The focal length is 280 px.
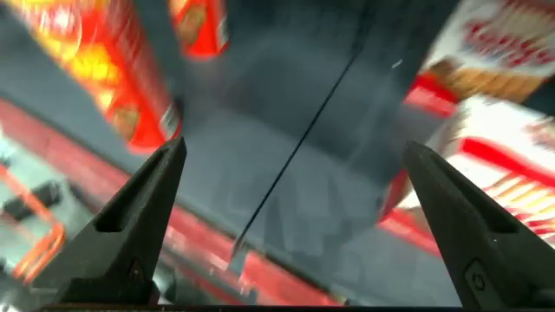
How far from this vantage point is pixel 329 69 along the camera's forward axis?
40.4 cm

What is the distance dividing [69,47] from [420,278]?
1.100 feet

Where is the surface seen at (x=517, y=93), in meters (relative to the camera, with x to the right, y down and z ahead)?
(0.243, -0.060, 0.289)

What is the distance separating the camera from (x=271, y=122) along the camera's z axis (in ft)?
1.154

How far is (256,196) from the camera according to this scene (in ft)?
0.982

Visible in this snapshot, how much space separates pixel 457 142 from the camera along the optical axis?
167 millimetres

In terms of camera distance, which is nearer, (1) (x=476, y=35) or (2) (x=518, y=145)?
(2) (x=518, y=145)

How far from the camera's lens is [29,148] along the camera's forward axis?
335 millimetres

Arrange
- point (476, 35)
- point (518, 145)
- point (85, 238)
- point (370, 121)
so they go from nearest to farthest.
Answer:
point (85, 238) → point (518, 145) → point (476, 35) → point (370, 121)

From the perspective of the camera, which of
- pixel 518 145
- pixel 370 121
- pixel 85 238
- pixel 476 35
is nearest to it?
pixel 85 238

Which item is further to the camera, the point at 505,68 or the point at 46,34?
the point at 505,68

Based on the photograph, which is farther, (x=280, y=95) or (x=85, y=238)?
(x=280, y=95)

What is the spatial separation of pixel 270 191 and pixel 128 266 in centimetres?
23.4

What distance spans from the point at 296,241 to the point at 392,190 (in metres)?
0.107

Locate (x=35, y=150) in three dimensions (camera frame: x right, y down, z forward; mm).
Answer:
(-280, -3, 334)

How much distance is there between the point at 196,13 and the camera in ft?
1.121

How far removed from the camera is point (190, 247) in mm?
295

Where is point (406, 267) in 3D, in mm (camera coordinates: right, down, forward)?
(121, 106, 266)

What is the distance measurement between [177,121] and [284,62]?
0.577ft

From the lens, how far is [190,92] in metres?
0.374

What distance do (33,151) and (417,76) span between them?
0.453 m

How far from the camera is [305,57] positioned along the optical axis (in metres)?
0.416

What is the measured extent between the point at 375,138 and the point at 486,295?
0.926 ft
